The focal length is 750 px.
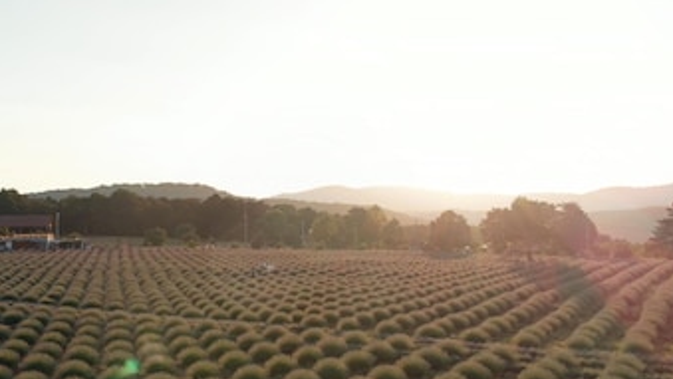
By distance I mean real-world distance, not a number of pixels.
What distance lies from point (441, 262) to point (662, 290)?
2647 cm

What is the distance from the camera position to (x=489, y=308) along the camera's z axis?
2788 cm

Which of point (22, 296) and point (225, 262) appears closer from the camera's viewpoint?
point (22, 296)

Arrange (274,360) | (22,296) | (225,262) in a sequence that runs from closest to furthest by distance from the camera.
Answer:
(274,360) → (22,296) → (225,262)

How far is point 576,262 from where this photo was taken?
63.9 metres

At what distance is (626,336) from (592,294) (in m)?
14.3

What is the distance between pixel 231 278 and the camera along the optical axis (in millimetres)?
42864

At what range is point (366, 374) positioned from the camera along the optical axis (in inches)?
630

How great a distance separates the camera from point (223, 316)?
26402mm

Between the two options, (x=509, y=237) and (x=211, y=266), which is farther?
(x=509, y=237)

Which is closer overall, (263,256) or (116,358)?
(116,358)

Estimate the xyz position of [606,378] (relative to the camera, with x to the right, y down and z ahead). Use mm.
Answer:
(5139, 3614, 14348)

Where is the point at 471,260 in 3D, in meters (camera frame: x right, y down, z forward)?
(11.76, 6.33, 65.94)

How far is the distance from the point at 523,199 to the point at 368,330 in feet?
198

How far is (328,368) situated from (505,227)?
212 ft

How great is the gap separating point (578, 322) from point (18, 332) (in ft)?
59.7

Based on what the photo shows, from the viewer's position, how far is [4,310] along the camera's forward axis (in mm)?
27607

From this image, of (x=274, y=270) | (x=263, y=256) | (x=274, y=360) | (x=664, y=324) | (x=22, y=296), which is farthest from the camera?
(x=263, y=256)

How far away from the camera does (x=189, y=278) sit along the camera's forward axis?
43.0 meters

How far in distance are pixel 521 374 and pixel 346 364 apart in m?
3.85

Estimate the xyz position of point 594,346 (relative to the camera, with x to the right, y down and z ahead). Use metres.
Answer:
(6.96, 4.27, 20.38)

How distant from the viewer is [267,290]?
34.5 m

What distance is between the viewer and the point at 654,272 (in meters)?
50.4
